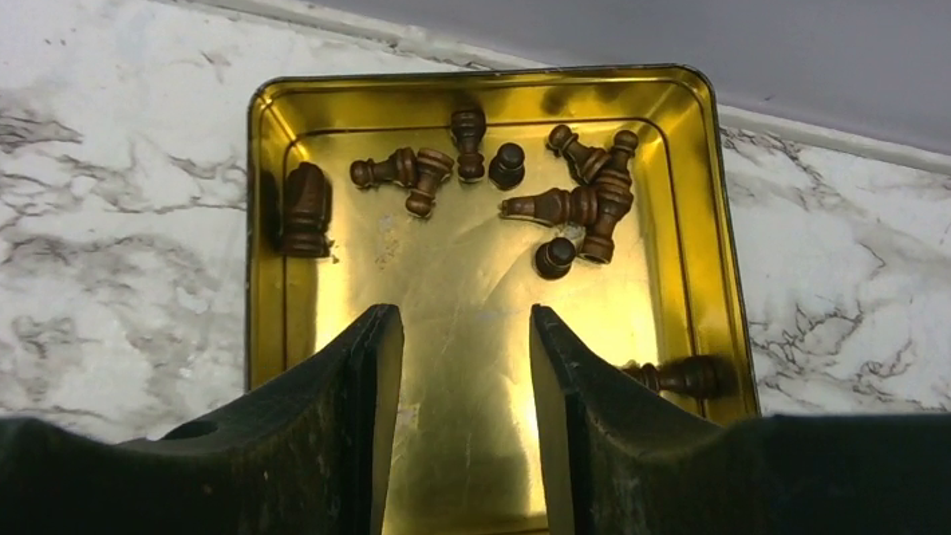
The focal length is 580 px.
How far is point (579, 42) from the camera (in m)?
0.27
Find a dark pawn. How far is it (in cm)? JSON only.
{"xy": [506, 166], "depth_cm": 23.6}
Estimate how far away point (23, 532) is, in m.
0.03
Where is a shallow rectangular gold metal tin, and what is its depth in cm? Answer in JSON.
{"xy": [652, 306], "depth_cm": 24.8}
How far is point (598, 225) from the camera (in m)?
0.24
